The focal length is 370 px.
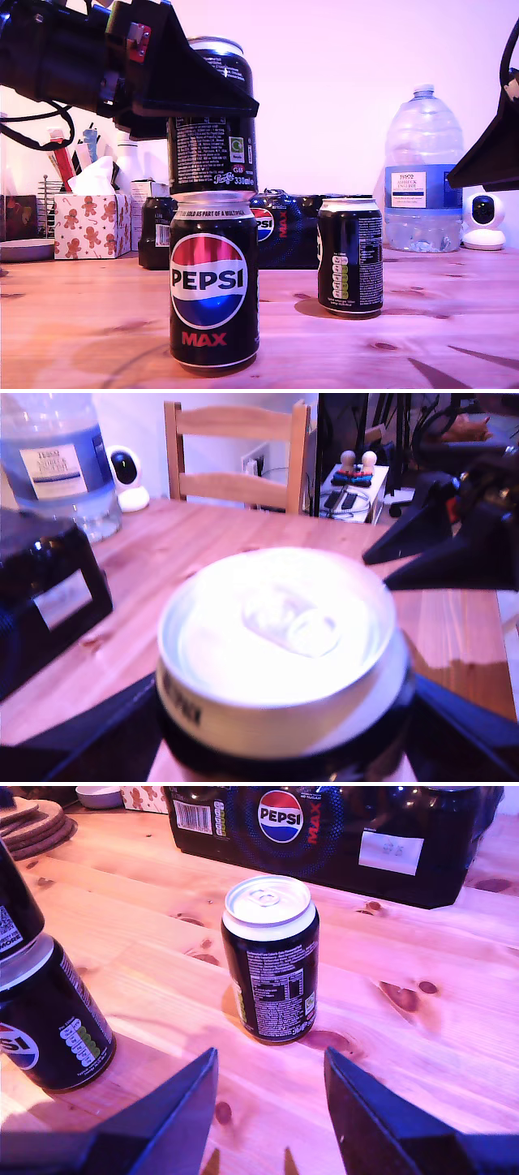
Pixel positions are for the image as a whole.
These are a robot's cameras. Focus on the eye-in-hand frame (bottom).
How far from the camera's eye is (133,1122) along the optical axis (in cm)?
8.2

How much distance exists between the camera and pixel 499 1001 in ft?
0.99

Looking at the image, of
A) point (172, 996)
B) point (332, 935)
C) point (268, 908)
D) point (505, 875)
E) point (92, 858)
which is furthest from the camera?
point (92, 858)

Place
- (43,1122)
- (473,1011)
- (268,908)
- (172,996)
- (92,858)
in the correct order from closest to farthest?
(268,908) → (43,1122) → (473,1011) → (172,996) → (92,858)

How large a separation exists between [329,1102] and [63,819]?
2.281ft

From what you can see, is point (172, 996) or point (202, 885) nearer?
point (172, 996)

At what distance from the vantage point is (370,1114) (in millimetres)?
88

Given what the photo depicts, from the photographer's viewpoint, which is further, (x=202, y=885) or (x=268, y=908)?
(x=202, y=885)

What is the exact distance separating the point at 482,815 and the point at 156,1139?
40.8cm

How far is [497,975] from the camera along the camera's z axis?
1.049ft

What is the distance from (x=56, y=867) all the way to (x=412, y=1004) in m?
0.53

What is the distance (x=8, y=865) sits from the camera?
188 millimetres

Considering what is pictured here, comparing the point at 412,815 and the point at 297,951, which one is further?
the point at 412,815

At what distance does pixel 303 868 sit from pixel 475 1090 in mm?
303

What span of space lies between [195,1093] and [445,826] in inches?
13.70

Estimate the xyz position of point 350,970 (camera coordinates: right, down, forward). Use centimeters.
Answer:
(7.9, -1.1, 34.0)

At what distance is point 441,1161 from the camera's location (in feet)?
0.20

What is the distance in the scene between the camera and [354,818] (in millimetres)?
378

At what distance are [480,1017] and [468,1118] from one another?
91 mm

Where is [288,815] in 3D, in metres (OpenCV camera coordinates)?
(0.026, -0.188, 0.415)

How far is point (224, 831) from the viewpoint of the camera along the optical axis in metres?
0.47

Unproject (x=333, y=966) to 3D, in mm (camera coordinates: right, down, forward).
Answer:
(65, -15, 345)

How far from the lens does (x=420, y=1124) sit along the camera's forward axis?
82 mm
